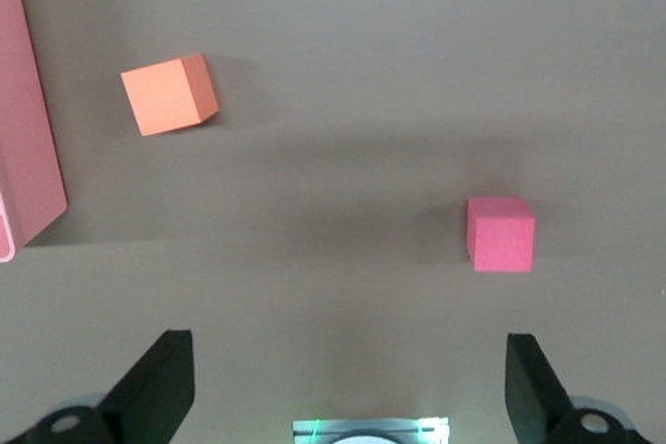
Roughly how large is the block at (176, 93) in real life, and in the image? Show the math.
Actual span ~ 7.8 cm
Edge pixels: (132, 106), (211, 84)
Span in pixels = sqrt((211 - 132)**2 + (106 - 84)**2) = 82 px
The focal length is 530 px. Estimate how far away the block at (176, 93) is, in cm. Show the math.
Distance from the camera = focal length * actual span / span in pixels = 530 * 7.8 / 82 = 50.4 cm
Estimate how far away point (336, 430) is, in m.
0.67
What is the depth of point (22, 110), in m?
0.52
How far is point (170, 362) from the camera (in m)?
0.13
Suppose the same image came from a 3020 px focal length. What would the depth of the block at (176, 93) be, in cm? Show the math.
Distance from the camera = focal length * actual span / span in pixels = 3020 * 7.8 / 82 = 287.3 cm
